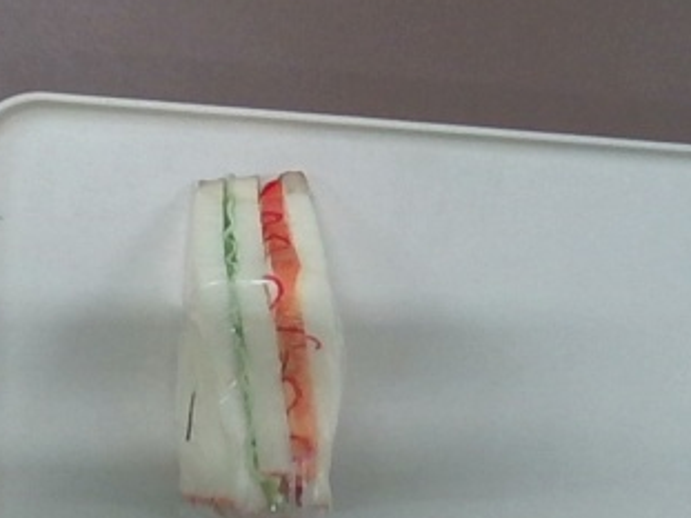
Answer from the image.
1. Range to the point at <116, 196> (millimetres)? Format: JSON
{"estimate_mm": 355}
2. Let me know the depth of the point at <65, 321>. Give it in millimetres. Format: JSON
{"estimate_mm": 355}
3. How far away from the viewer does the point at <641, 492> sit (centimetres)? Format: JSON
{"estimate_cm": 43.2}
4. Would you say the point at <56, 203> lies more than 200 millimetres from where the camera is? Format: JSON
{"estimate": true}
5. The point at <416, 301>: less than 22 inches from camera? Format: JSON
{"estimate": true}
